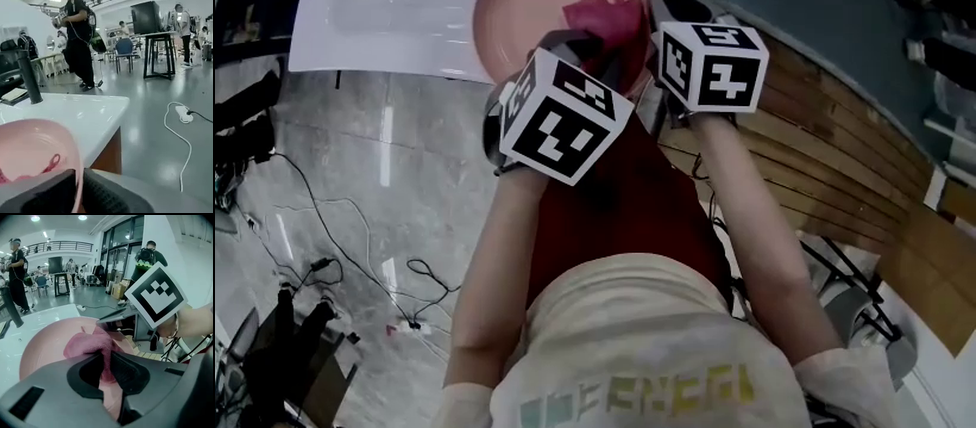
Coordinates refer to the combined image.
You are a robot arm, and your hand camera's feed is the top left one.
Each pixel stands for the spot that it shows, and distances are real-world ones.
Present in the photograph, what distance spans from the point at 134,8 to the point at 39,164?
7.576ft

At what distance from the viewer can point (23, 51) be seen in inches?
12.72

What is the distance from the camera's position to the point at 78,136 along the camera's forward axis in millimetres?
218

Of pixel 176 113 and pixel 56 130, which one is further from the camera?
pixel 176 113

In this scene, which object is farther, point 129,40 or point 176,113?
point 129,40

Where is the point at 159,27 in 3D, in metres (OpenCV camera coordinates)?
(0.857, -1.203, 1.795)

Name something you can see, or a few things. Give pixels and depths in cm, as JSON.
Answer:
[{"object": "pink plate", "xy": [5, 142], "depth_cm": 17.0}]

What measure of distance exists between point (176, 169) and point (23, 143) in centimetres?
79.7

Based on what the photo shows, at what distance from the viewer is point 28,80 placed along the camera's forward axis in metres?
0.36

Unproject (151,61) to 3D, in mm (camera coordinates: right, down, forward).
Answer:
(905, -878, 2446)

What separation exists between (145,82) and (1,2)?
402.0 centimetres

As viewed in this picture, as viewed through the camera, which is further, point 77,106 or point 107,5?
point 107,5

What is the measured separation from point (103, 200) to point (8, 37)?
386.8cm

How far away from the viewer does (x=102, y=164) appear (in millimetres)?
257

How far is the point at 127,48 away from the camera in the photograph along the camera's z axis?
2866 millimetres

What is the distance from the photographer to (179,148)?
809mm

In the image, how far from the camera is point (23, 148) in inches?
6.45

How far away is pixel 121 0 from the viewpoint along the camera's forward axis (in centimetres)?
423.0
